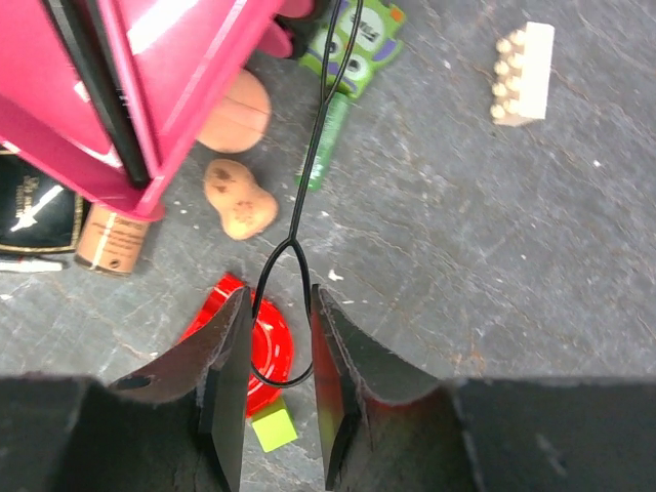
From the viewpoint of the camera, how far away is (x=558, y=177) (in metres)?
0.369

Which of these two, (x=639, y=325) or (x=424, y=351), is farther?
(x=639, y=325)

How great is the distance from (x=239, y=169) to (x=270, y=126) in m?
0.048

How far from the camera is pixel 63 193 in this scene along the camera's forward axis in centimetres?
26.5

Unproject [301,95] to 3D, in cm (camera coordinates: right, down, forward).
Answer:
(-1.9, -10.7, 31.5)

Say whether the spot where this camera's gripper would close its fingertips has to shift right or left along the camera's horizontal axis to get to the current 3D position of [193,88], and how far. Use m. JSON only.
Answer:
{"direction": "left", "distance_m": 0.043}

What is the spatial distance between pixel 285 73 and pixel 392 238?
5.62 inches

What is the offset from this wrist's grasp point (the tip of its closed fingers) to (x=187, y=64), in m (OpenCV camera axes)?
(-0.045, -0.097, 0.039)

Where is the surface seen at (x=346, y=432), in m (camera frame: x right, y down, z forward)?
(0.003, 0.029, 0.068)

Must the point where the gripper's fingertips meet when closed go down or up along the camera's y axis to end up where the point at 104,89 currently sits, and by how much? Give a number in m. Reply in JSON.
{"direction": "up", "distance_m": 0.084}

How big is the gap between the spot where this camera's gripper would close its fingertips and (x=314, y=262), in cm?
17.8

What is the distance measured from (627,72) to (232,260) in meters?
0.348

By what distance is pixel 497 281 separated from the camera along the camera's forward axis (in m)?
0.363

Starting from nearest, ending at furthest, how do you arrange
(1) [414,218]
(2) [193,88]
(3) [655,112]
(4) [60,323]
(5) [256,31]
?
(5) [256,31] < (2) [193,88] < (4) [60,323] < (1) [414,218] < (3) [655,112]

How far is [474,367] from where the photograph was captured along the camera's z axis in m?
0.364

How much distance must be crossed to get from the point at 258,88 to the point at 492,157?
0.186 meters

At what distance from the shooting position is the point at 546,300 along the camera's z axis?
37.5 cm

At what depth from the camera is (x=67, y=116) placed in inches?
7.38

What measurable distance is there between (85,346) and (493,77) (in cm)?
35.9

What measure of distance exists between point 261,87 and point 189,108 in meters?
0.122

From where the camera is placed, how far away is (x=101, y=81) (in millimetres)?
179

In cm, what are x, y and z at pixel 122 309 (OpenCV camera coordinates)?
(-14.3, 4.4, 29.6)

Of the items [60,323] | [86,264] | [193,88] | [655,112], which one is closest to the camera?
[193,88]

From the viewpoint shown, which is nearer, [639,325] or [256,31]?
[256,31]

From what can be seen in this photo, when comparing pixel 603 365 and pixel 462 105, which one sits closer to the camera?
pixel 462 105

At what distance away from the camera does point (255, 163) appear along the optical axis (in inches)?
12.24

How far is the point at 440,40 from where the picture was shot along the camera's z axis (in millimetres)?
337
